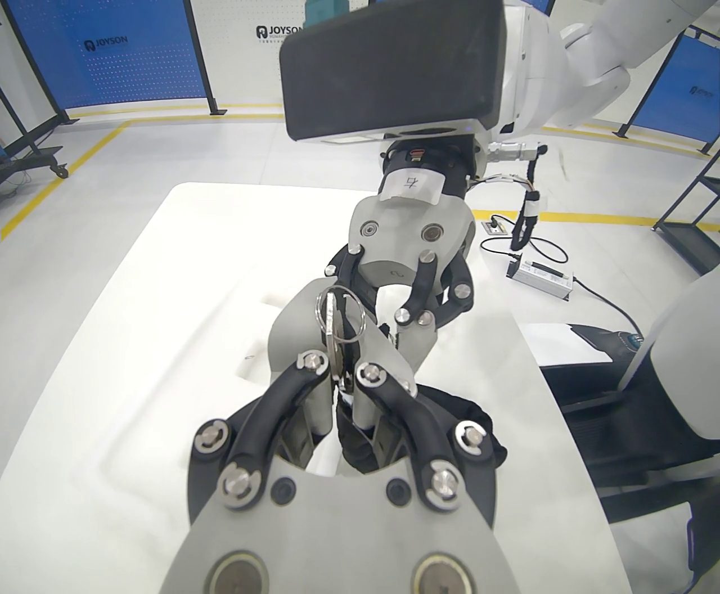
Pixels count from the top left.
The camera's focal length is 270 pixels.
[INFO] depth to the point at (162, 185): 1.70 m
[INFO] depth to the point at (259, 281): 0.36 m
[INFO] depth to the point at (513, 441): 0.28 m
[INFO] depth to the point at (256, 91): 2.46 m
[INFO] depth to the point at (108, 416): 0.26 m
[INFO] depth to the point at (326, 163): 1.99 m
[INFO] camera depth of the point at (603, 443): 0.53 m
